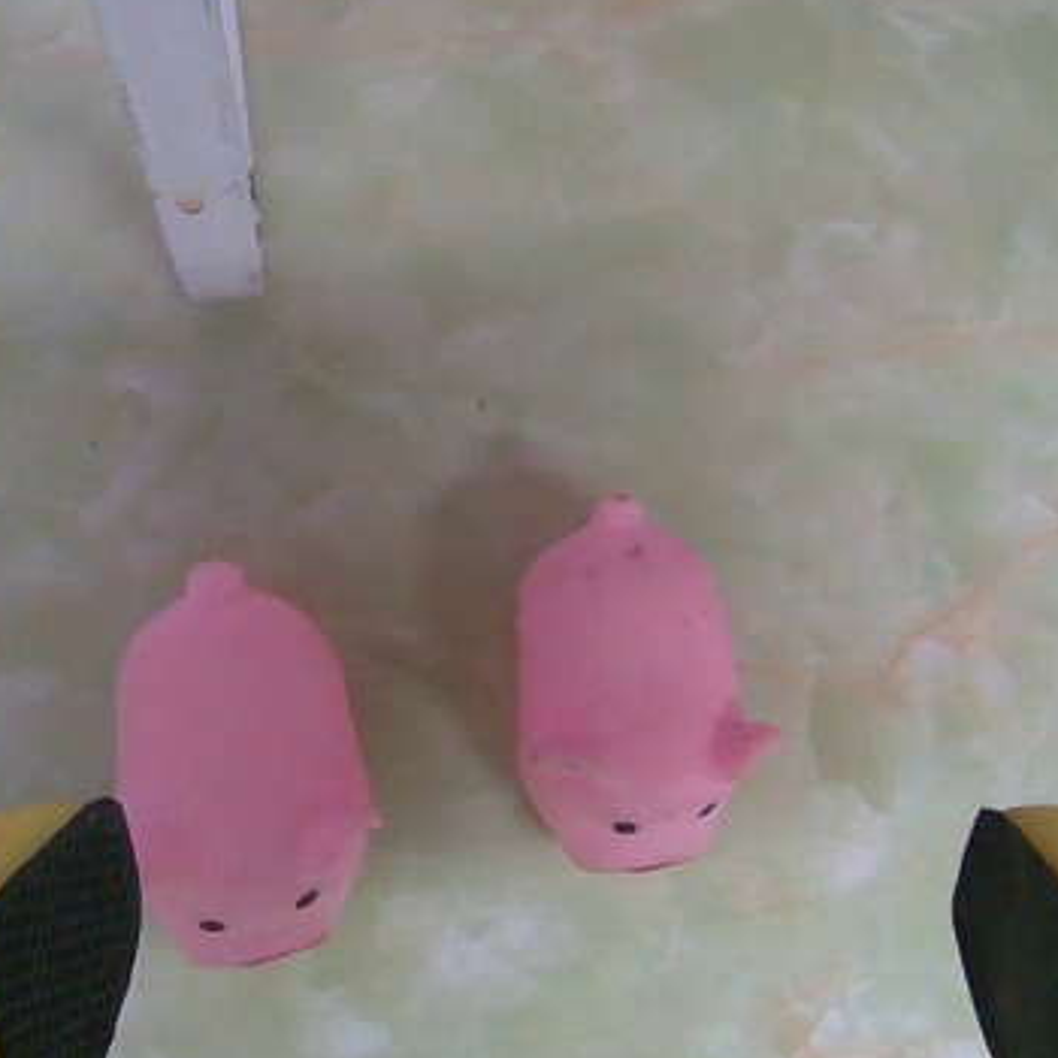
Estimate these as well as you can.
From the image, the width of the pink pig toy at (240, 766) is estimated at 1.1 in.
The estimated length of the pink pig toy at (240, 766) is 1.9 in.
